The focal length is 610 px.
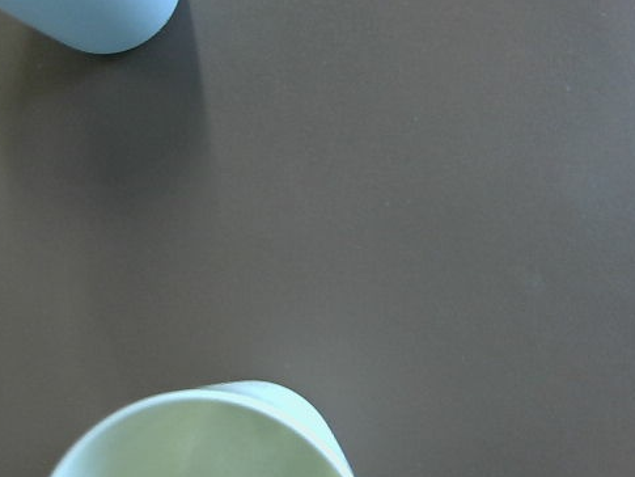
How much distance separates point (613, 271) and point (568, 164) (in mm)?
39

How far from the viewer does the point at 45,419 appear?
212mm

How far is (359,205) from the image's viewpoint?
214 millimetres

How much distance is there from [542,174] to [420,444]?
0.101m

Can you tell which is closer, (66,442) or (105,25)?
(105,25)

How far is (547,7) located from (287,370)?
159 millimetres

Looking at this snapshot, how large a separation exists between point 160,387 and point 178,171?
0.076 metres

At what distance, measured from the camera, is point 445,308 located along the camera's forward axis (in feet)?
0.690

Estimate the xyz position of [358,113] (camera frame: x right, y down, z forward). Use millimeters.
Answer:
(15, -45, 216)

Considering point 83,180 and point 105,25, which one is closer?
point 105,25

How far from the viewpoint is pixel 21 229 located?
0.712ft

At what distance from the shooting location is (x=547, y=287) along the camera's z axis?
0.688 feet

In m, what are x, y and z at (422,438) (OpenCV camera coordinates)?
(0.035, 0.067, 0.208)

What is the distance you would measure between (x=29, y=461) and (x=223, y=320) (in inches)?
3.28

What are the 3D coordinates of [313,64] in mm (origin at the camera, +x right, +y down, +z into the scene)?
(-1, -63, 218)

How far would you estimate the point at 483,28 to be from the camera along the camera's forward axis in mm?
216

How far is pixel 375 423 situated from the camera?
0.208 metres

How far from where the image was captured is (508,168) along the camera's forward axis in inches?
8.38

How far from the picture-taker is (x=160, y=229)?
215 millimetres

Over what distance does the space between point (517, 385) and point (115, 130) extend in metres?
0.167
